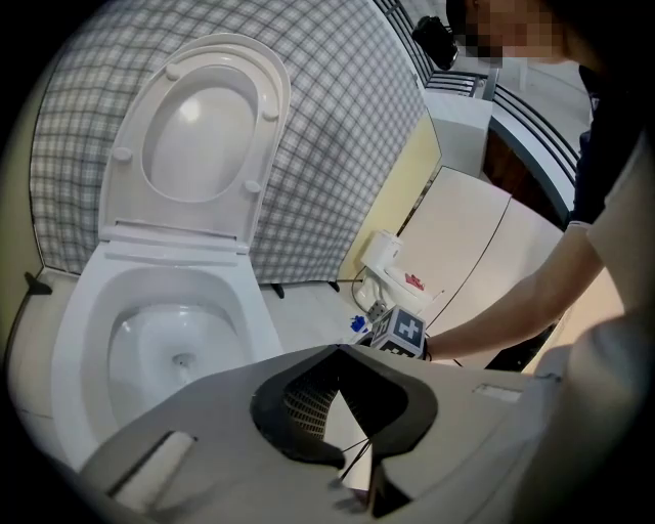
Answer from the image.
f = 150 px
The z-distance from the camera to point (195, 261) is 26.8 cm.
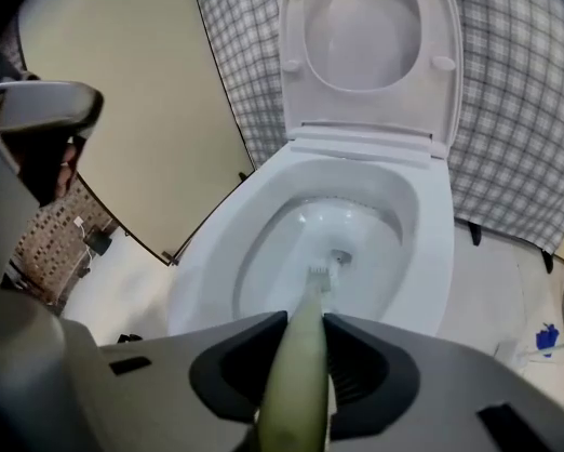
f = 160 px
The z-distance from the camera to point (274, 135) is 84.1 cm.
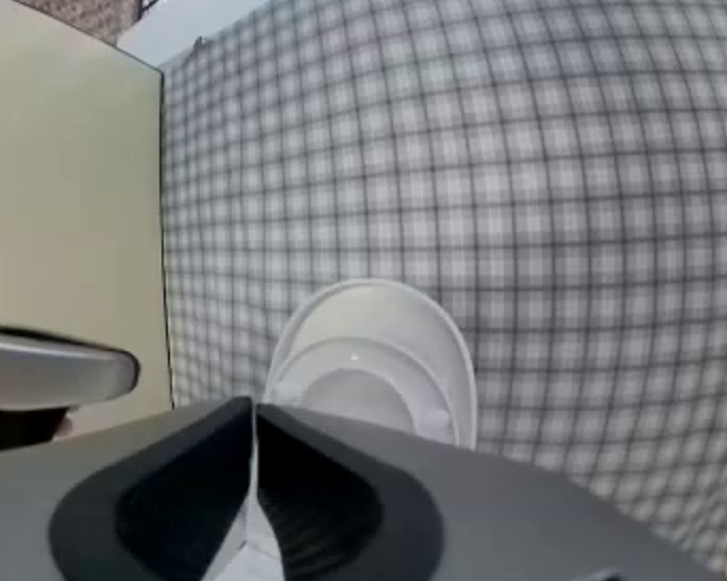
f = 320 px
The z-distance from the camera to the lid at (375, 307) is 54.3 cm.
